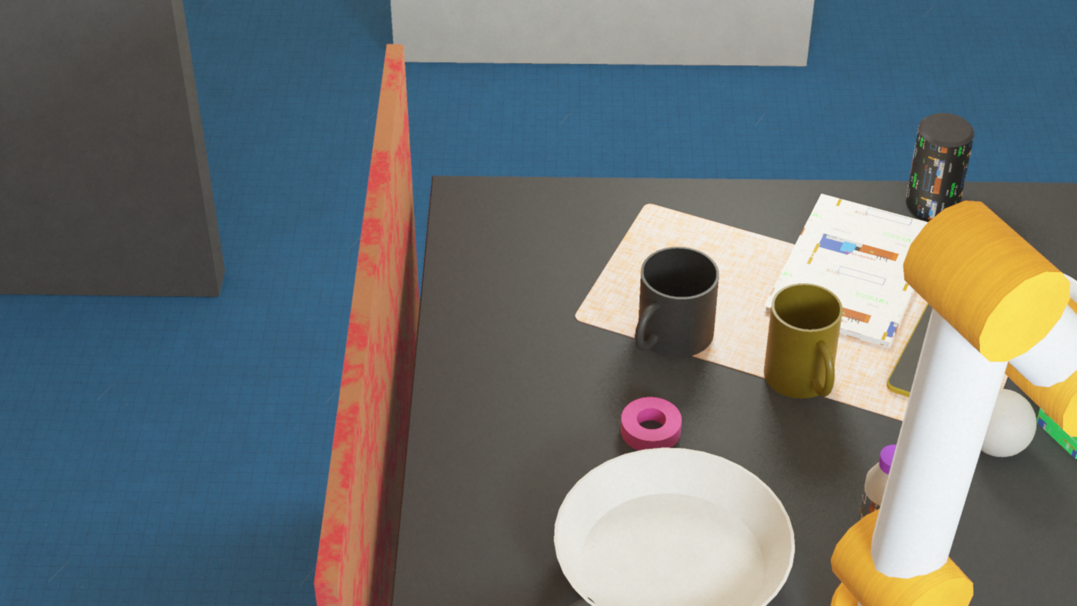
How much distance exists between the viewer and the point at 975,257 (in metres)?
1.474

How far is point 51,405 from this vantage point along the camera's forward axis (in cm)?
289.1

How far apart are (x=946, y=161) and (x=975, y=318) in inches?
30.46

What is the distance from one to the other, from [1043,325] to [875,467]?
0.377 meters

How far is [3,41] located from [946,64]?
1774mm

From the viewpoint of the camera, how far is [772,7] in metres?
3.448

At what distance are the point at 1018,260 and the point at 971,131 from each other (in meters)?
0.772

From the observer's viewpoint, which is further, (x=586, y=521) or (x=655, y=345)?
(x=655, y=345)

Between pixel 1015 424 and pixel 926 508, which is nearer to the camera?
pixel 926 508

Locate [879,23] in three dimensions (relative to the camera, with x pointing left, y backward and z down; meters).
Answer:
(-0.672, -3.649, -0.551)

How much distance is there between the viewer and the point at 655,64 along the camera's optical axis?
11.621 ft

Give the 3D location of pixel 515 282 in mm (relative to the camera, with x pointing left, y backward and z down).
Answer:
(28, -2191, -24)

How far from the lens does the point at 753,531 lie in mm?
1905

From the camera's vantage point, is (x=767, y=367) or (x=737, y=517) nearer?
(x=737, y=517)

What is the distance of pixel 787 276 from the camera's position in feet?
7.162

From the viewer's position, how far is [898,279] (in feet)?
7.148

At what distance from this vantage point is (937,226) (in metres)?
1.503
